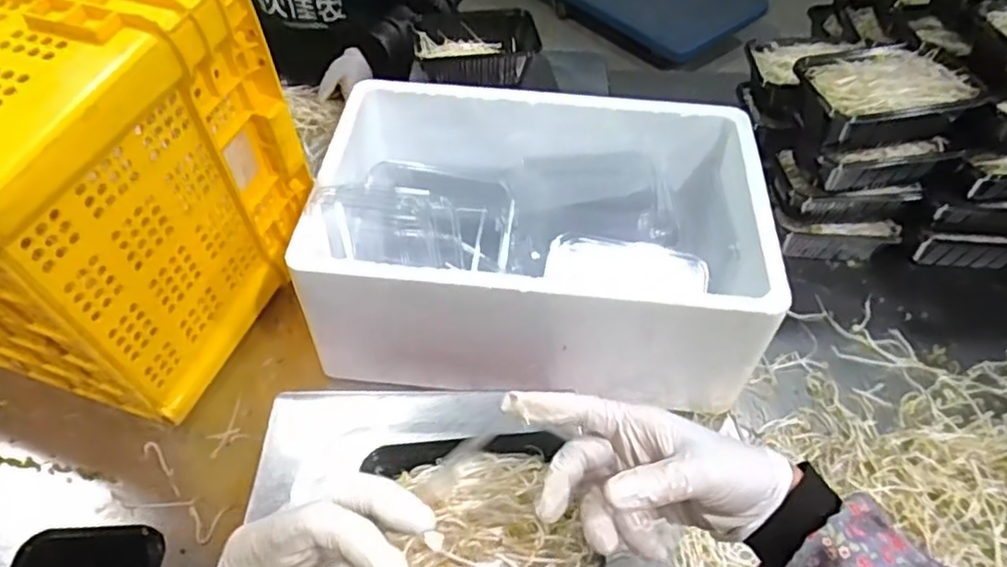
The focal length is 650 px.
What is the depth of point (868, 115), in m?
0.721
